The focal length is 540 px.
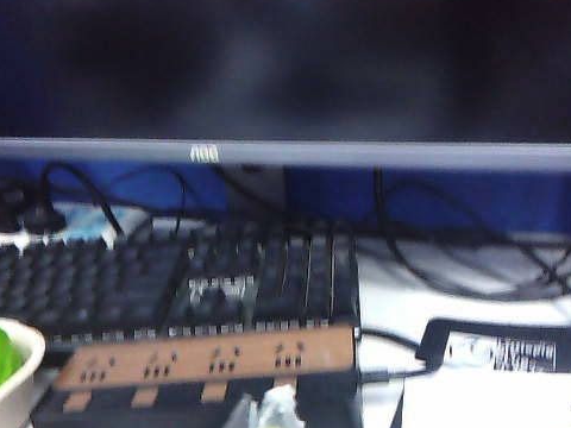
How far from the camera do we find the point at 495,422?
0.328m

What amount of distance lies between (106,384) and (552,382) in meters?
0.284

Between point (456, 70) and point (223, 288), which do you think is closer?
point (456, 70)

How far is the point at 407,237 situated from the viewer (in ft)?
1.773

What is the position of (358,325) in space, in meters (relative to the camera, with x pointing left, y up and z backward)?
(-0.050, -0.075, -0.368)

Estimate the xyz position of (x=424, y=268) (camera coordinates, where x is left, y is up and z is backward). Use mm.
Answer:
(-127, -50, -495)

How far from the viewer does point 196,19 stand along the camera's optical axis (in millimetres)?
386

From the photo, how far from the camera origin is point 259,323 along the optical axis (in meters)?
0.384

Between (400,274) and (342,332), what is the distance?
151 millimetres

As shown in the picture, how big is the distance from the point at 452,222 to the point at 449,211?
0.043ft

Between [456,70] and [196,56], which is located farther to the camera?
[196,56]

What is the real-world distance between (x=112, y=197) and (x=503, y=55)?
44.9cm

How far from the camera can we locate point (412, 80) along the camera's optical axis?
1.184 feet

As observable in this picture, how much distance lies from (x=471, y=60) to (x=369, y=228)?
0.242 meters

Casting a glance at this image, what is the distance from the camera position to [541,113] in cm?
34.5

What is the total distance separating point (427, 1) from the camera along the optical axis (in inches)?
13.35

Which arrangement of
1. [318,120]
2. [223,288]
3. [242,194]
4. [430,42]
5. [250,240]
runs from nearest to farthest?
[430,42] < [318,120] < [223,288] < [250,240] < [242,194]

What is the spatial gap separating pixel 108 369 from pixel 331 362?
0.479 ft

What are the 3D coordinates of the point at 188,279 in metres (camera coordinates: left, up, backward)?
(0.078, -0.053, -0.441)

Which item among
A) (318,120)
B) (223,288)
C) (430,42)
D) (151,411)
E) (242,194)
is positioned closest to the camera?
(151,411)

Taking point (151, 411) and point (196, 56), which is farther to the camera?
point (196, 56)

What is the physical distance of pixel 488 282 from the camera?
466 millimetres

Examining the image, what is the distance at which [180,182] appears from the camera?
60.2 cm
